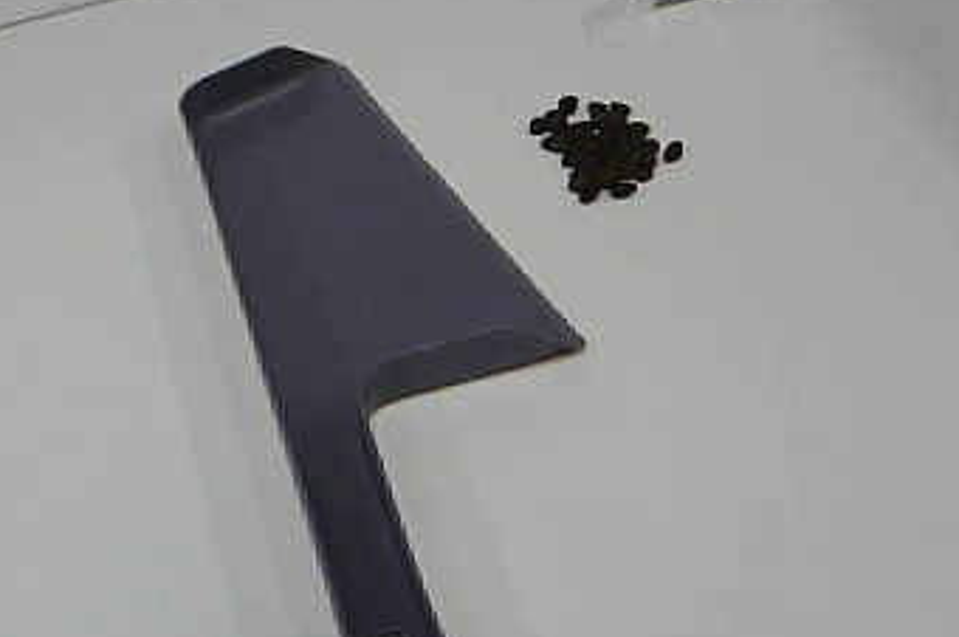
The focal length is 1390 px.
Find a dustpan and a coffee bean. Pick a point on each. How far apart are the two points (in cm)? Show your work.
Dustpan: pixel (365, 300), depth ≈ 53.7 cm
Coffee bean: pixel (605, 153), depth ≈ 58.8 cm
Offset across the image ≈ 12.1 cm
Depth offset = 58.8 - 53.7 = 5.1 cm
Total distance = √(offset across the image² + depth offset²) = √(12.1² + 5.1²) = 13.1 cm
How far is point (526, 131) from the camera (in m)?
0.61
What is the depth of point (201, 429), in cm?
50.5
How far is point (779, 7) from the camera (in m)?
0.65
